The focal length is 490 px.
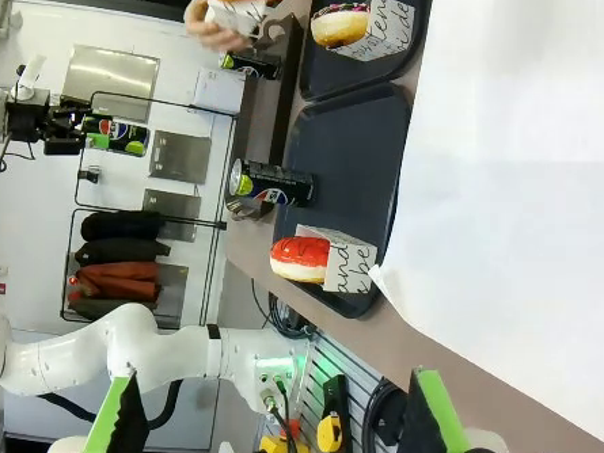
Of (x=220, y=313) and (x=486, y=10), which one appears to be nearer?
(x=486, y=10)

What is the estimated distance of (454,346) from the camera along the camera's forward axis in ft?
1.235

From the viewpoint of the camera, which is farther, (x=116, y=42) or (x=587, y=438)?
(x=116, y=42)

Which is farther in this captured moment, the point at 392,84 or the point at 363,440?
the point at 363,440

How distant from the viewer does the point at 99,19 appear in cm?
382.0

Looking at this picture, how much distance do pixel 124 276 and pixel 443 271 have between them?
13.752ft

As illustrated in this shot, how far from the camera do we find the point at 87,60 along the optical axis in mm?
3836

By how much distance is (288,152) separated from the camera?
32.09 inches

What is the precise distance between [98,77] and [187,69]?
817 millimetres

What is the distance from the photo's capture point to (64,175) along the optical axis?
12.813ft

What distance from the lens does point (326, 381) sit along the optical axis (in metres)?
0.891

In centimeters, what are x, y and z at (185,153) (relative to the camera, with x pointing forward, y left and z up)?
(435.9, 105.7, 66.8)

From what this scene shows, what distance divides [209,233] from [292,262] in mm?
4210

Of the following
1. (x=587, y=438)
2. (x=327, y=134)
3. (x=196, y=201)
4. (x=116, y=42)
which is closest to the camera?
(x=587, y=438)

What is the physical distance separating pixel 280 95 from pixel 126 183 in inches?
143.77

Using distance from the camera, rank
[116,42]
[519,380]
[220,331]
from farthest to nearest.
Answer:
[116,42] > [220,331] > [519,380]

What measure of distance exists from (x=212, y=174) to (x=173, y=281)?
1.094 meters

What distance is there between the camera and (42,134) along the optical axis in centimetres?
69.8

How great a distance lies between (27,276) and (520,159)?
4.435 metres

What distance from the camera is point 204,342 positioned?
3.261 feet

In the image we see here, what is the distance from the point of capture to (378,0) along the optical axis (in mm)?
485

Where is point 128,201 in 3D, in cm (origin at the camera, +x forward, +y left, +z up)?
(420.0, 154.8, 23.2)

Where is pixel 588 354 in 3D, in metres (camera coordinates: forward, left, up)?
(0.261, -0.178, -0.077)
